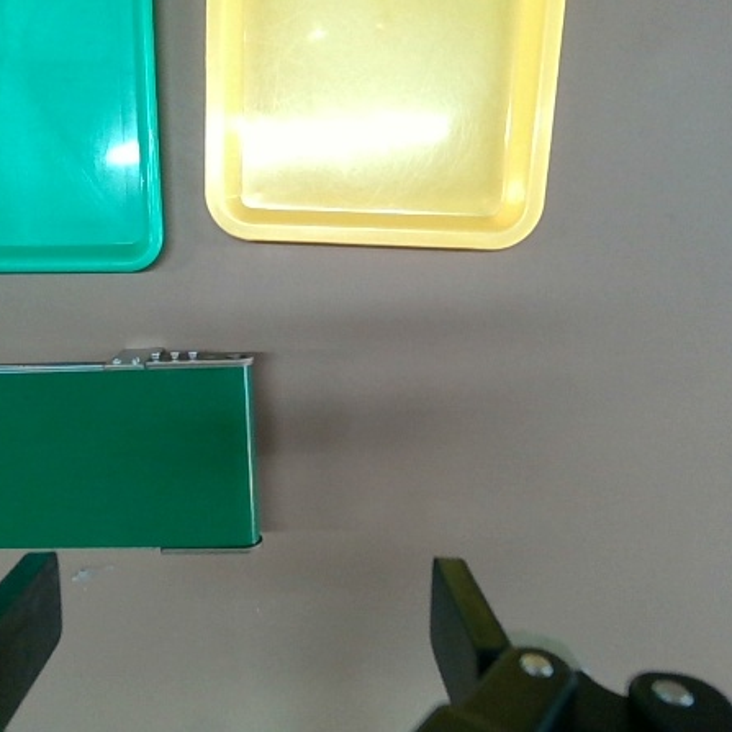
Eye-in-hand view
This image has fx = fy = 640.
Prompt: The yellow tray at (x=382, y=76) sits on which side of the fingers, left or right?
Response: right

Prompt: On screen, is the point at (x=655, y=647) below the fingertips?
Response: yes

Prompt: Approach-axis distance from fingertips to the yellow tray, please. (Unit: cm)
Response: 36.6

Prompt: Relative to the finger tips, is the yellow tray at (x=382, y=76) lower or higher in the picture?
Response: higher

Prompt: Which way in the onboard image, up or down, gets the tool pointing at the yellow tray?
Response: up

